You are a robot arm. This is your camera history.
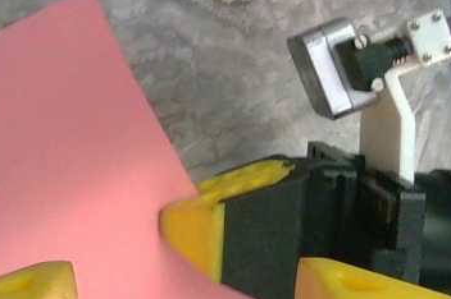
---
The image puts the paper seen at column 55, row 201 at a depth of 20.7 cm.
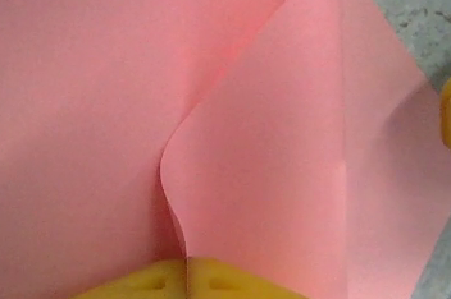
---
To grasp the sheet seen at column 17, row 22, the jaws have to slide left.
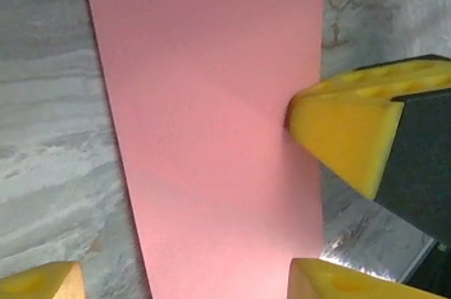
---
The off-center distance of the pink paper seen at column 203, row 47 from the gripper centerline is 0.6 cm to the right.
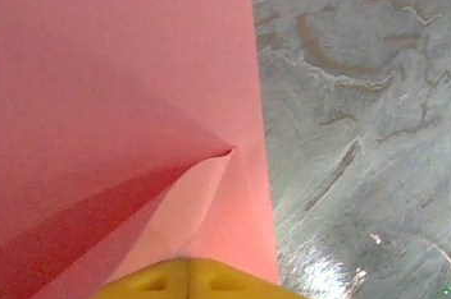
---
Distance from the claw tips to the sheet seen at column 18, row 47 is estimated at 5.8 cm.
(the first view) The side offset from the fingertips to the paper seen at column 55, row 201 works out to 5.2 cm to the left.
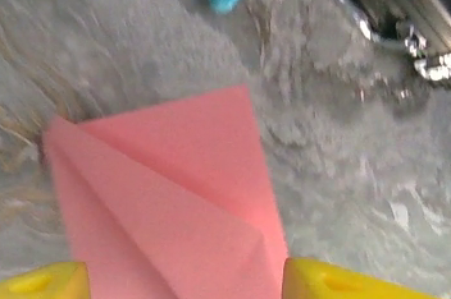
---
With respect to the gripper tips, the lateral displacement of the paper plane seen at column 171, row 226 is 0.5 cm to the left.
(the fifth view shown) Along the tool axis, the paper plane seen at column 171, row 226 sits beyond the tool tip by 10.1 cm.
